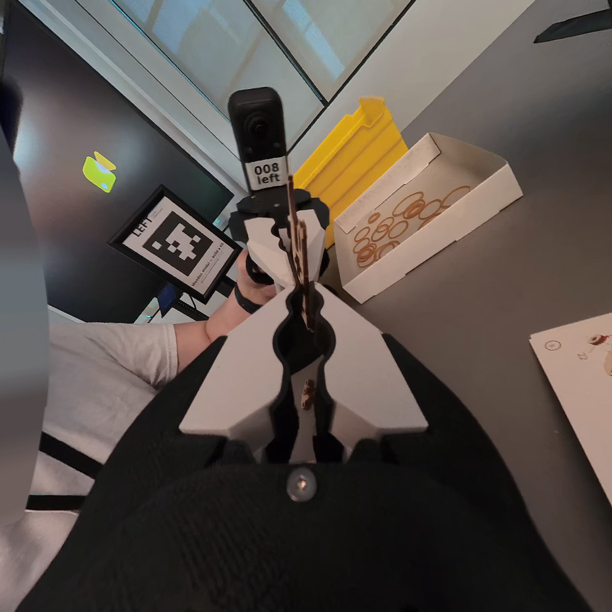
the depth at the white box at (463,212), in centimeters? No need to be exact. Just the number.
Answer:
22
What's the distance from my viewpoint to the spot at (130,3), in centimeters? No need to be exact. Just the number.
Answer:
197
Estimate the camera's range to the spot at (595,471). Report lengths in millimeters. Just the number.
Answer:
99
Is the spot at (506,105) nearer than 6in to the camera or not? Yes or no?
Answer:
No.
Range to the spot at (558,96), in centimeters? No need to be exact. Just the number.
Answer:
24
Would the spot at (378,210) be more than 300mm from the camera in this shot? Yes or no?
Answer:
Yes.
